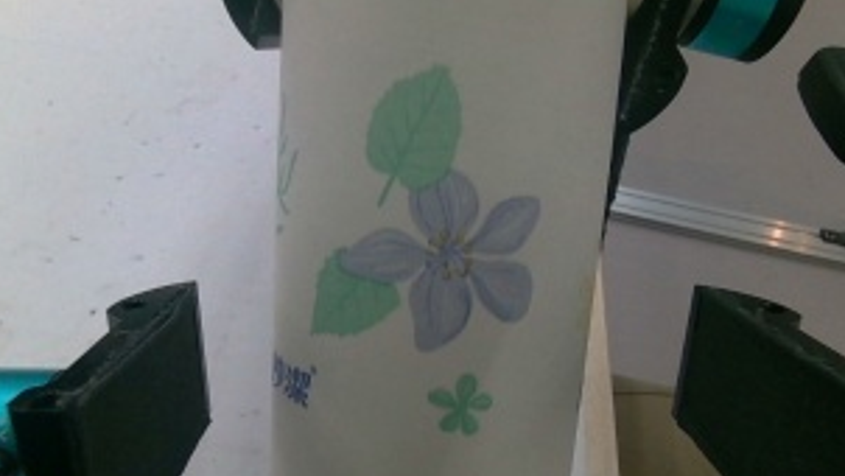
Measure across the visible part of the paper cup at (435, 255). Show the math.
True size ≈ 4.7 cm
Edge pixels: (279, 251), (595, 261)
Size in pixels = √((595 - 279)² + (261 - 251)²) = 316 px
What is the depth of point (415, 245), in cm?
7.8
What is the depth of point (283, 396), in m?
0.09
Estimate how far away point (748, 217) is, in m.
1.21
